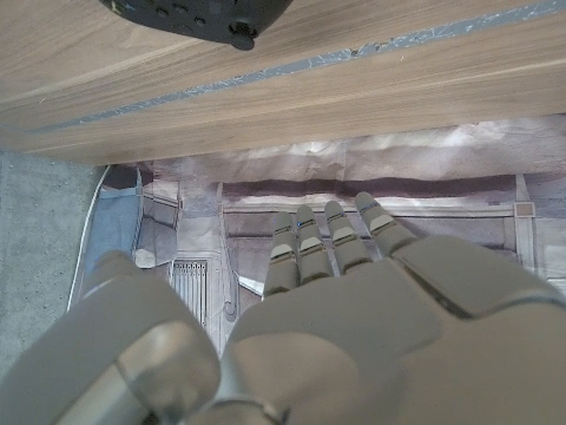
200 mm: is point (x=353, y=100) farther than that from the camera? yes
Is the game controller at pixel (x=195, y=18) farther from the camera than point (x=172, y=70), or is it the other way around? point (x=172, y=70)
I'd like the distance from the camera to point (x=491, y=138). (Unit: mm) 462 mm
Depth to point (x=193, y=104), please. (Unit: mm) 411 mm
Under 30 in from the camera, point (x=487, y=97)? yes
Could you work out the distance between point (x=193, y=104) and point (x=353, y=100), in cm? 23.8 cm
